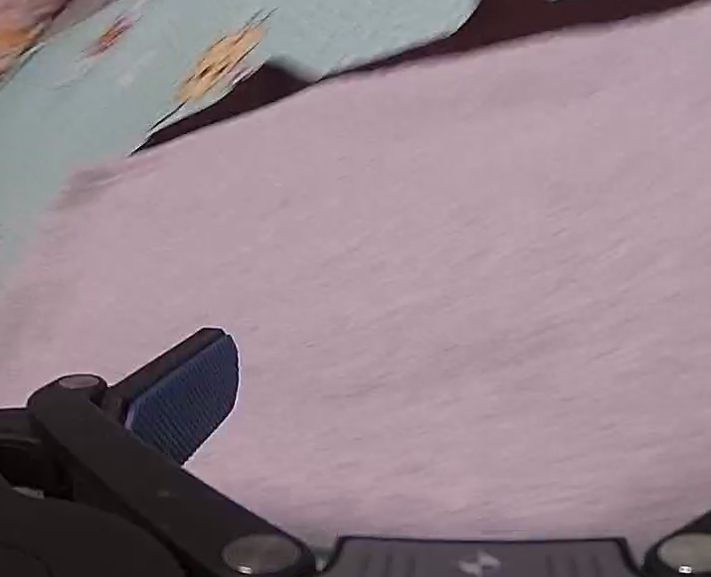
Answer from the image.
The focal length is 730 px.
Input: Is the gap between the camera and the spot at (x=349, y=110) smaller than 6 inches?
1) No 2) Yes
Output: 1
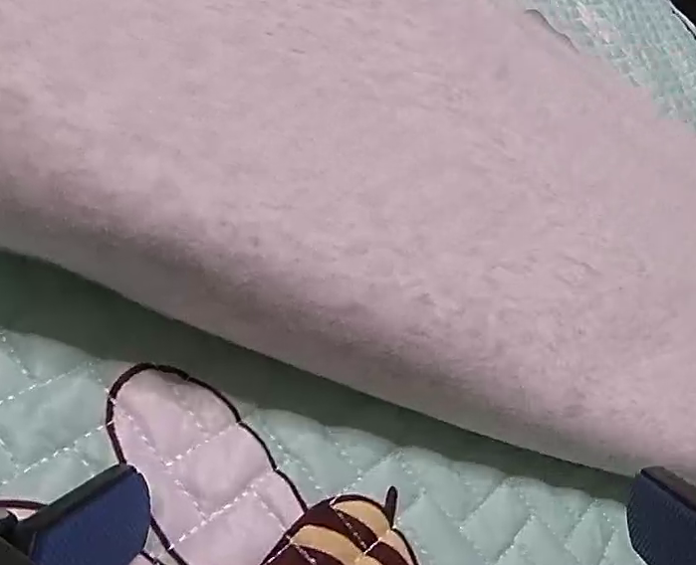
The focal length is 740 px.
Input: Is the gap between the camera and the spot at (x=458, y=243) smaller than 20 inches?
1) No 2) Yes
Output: 2
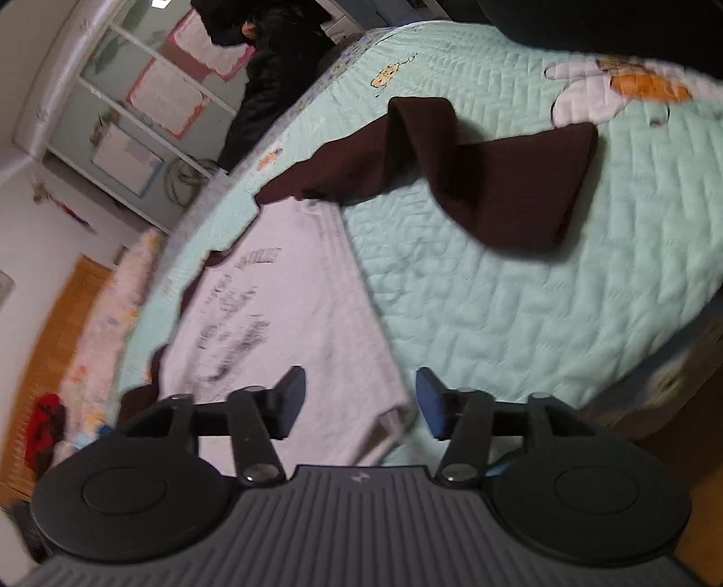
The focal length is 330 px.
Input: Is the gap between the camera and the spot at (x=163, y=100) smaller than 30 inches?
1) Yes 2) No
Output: 2
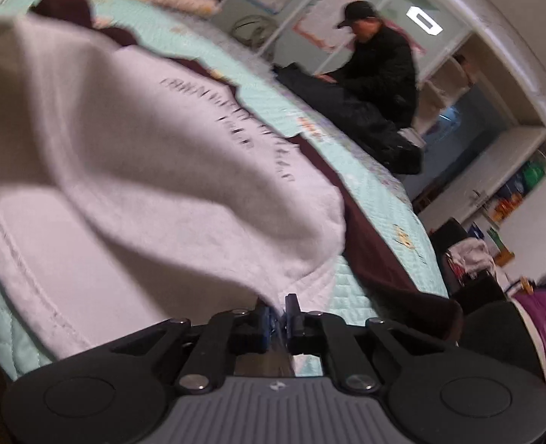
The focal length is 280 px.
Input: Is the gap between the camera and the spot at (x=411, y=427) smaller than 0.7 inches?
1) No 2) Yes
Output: 1
